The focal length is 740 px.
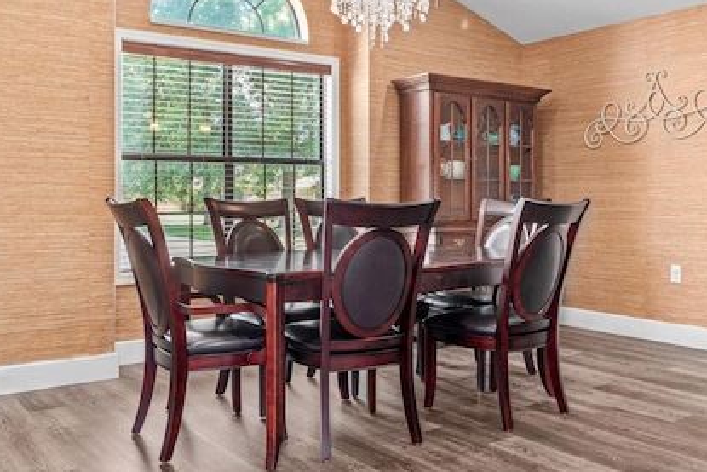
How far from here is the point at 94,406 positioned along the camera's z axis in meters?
3.70

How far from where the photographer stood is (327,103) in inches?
214

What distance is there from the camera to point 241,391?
3751 millimetres

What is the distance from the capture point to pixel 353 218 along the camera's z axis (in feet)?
8.99

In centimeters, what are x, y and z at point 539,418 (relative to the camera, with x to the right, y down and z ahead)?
(85, 83, 339)

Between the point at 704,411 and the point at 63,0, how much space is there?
12.9 feet

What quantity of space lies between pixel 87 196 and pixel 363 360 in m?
2.06

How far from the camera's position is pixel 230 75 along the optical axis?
197 inches

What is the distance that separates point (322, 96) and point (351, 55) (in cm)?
37

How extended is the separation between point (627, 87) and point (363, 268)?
3.41 m

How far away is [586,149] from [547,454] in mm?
3330

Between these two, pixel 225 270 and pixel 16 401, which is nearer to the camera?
pixel 225 270

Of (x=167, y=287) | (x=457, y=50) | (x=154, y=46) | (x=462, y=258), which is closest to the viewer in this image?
(x=167, y=287)

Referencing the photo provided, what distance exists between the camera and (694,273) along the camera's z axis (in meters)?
4.96

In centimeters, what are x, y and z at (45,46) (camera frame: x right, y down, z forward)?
(-166, -102, 400)

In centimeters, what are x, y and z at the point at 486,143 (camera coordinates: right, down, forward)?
(100, -69, 548)

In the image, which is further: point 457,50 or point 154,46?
point 457,50

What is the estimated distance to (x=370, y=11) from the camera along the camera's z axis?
331 centimetres

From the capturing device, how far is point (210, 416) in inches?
138

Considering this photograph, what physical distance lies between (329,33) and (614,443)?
355 cm

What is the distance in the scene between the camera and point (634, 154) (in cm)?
533

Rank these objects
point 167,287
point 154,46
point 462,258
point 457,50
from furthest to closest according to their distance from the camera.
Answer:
1. point 457,50
2. point 154,46
3. point 462,258
4. point 167,287

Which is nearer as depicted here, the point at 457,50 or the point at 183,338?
the point at 183,338
